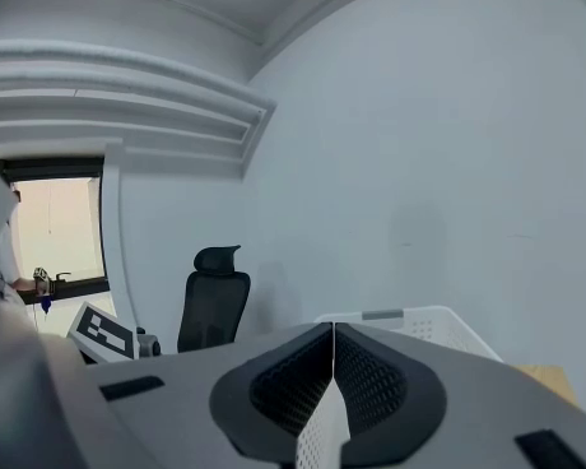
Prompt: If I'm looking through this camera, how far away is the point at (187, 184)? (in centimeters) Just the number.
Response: 135.7

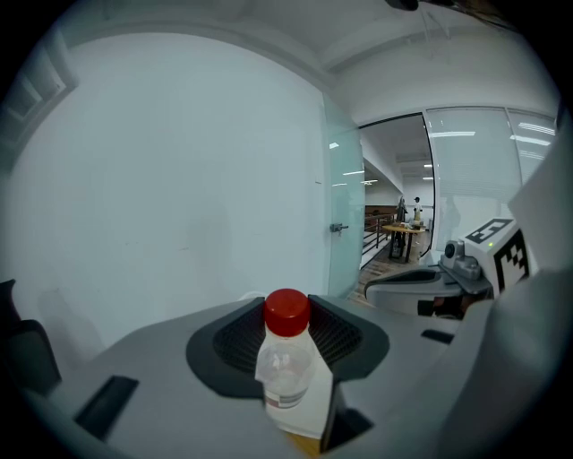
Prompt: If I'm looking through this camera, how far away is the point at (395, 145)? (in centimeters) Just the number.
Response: 292.3

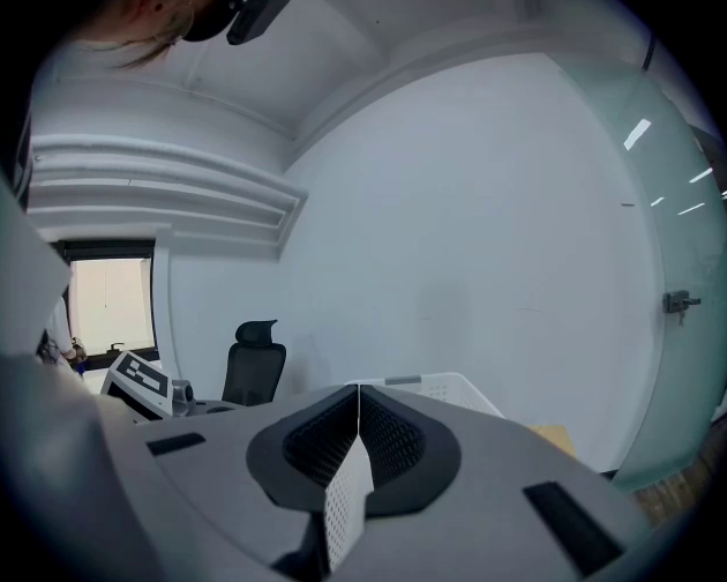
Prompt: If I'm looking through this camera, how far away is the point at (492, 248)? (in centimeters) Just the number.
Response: 60.9

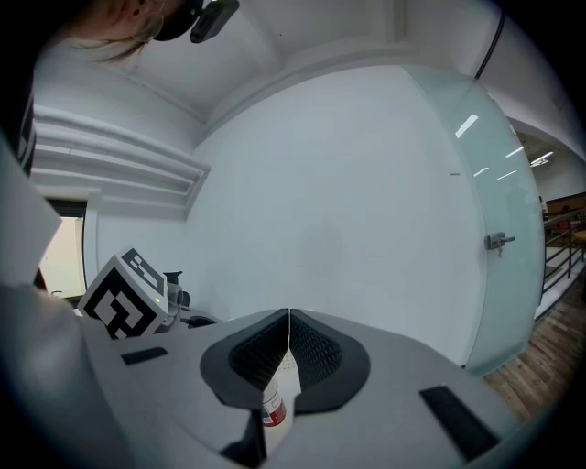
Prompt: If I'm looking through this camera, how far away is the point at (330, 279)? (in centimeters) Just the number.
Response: 75.5

